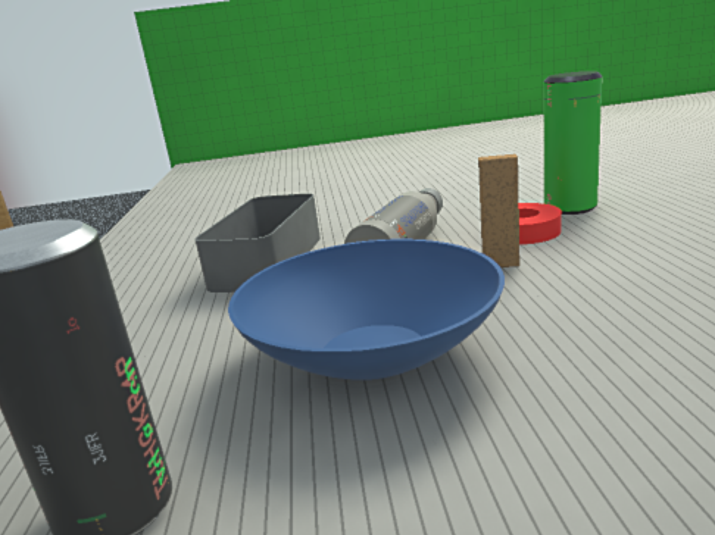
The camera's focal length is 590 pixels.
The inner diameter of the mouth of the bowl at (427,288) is 0.161 m.
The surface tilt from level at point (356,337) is 1°.
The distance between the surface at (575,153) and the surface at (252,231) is 0.334 m.
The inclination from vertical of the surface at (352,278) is 46°.
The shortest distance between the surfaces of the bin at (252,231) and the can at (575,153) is 0.237 m.
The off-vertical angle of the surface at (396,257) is 36°.
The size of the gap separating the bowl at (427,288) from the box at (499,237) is 0.074 m.
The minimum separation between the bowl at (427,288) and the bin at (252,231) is 0.072 m.
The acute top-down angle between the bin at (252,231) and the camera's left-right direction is 77°.
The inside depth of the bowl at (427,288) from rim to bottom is 0.046 m.
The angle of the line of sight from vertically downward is 69°.
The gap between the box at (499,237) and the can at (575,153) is 0.131 m.
